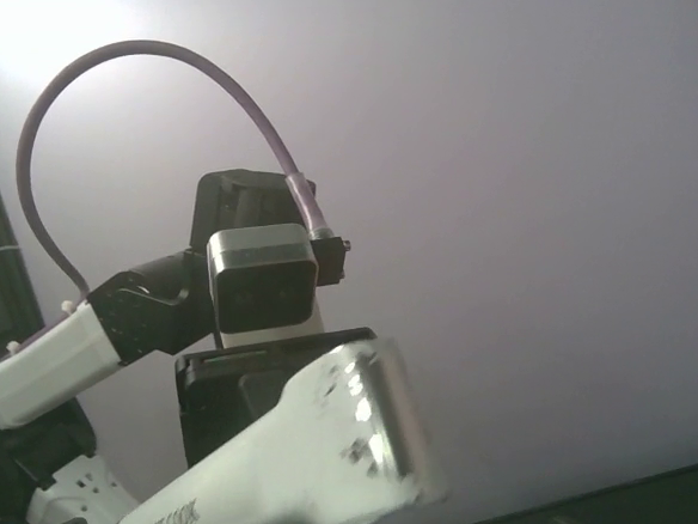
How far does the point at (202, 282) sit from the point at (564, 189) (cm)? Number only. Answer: 54.9
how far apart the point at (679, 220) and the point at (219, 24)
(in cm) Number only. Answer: 66.3
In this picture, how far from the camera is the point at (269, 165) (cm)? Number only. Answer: 67.1
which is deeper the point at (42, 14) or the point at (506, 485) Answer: point at (506, 485)
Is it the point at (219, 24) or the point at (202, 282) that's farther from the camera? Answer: point at (219, 24)
